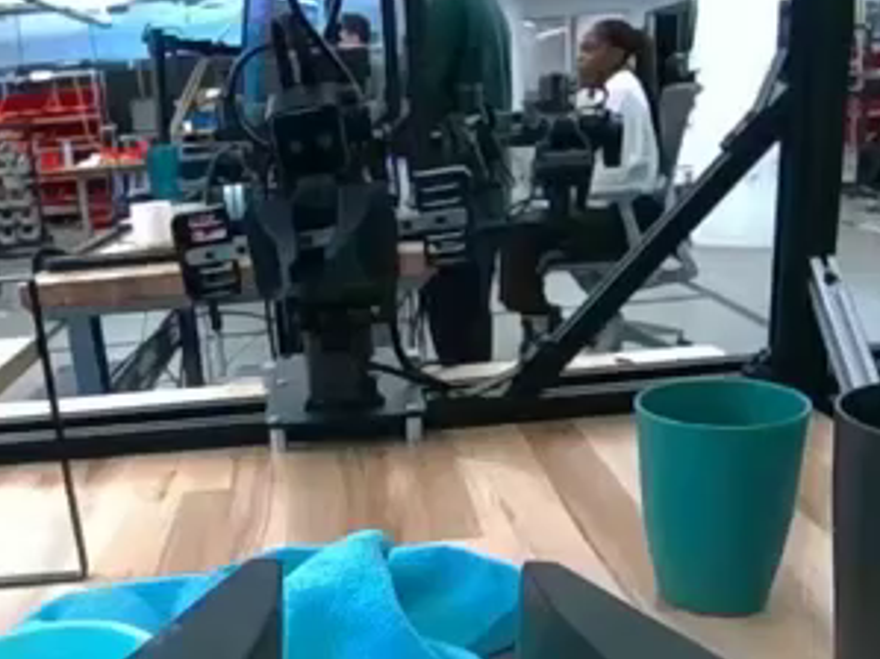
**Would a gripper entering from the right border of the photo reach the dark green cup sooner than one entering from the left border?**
yes

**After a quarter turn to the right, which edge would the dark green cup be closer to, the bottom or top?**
bottom

